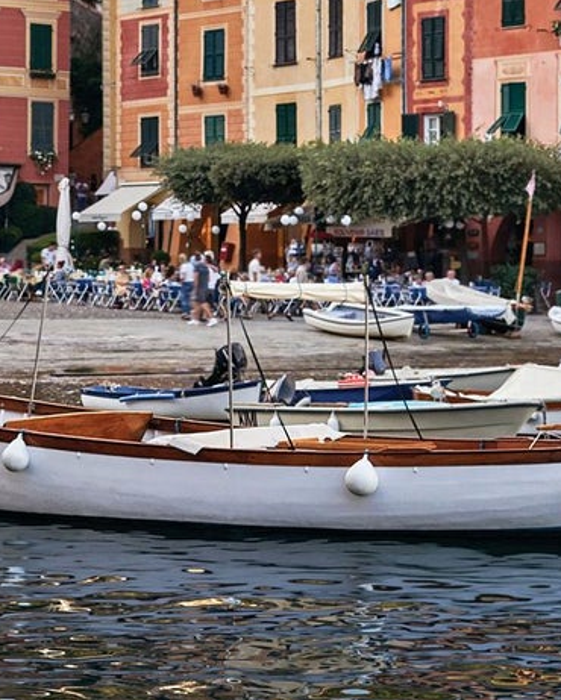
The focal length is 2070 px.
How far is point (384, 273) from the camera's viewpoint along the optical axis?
55.7 metres

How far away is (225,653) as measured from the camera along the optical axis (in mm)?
14783

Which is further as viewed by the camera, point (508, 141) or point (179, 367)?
point (508, 141)

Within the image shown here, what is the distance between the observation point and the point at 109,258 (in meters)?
66.6

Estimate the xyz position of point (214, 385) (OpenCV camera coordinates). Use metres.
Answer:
(-0.83, 0.45, 26.10)

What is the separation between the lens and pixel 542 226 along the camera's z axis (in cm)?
5536

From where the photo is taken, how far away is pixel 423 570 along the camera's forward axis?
18.7 meters

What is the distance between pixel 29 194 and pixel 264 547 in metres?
52.9

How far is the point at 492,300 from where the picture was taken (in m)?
46.9

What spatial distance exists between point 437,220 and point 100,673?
138 ft

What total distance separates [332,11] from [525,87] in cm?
891

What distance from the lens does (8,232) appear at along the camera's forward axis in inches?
2669

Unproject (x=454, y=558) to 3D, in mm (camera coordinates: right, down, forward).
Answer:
(1600, 1916, 19326)

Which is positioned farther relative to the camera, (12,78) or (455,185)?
(12,78)

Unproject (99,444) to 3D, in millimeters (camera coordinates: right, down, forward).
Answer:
(-1784, 930, 20443)

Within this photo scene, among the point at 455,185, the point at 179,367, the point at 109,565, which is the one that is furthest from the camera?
the point at 455,185

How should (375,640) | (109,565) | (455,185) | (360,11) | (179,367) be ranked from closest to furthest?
1. (375,640)
2. (109,565)
3. (179,367)
4. (455,185)
5. (360,11)

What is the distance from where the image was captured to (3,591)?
17254mm

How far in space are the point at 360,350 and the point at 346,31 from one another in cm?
2364

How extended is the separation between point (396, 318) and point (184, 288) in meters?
8.38

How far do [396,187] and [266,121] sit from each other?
14.2 meters

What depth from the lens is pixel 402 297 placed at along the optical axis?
48596 mm

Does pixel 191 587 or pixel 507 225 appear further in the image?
pixel 507 225
